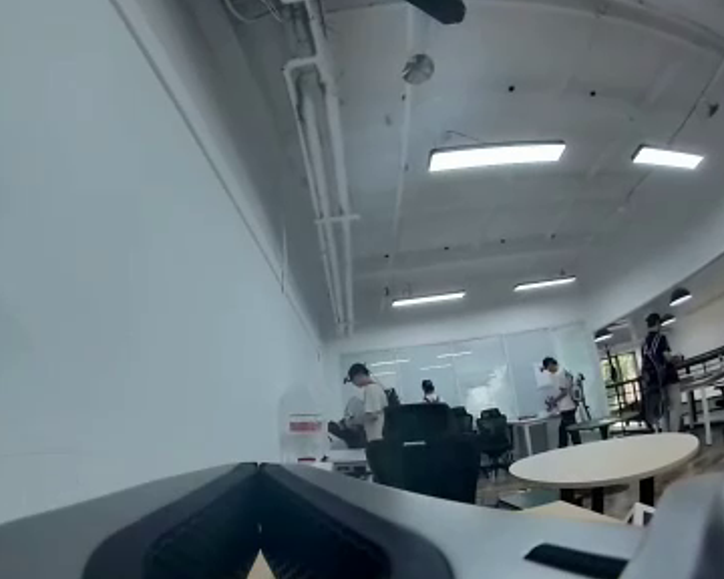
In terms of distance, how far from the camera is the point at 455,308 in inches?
235.55

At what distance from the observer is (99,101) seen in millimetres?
454

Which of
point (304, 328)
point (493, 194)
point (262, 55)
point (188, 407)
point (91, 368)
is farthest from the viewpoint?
point (493, 194)

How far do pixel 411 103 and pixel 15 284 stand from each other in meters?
3.20

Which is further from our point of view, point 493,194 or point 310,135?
point 493,194

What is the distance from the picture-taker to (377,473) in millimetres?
1334

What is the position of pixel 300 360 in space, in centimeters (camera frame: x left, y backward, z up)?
(57.1, -282.1, -69.0)

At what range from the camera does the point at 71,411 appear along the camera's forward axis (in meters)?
0.31

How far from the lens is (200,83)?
118.2 cm

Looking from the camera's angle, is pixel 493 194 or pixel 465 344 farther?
pixel 465 344

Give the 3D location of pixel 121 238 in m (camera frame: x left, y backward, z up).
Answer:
(0.508, -0.515, 0.125)

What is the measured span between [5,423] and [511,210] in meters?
5.49

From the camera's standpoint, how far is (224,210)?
1.23 meters

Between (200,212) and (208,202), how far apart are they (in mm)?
118

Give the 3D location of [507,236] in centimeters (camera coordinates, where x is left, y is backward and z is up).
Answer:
(-261.7, -549.3, 94.9)

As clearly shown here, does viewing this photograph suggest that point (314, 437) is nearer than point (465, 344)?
Yes

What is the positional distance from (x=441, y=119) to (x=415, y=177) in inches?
33.18

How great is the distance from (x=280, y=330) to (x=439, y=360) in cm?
428.3

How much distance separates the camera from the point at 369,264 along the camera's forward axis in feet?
18.01

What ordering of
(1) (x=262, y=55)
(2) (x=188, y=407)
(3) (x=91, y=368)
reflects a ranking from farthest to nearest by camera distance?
(1) (x=262, y=55) → (2) (x=188, y=407) → (3) (x=91, y=368)

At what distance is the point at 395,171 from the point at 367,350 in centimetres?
330.6

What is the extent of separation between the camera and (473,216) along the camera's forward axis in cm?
471.2

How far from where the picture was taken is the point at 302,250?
4.08m
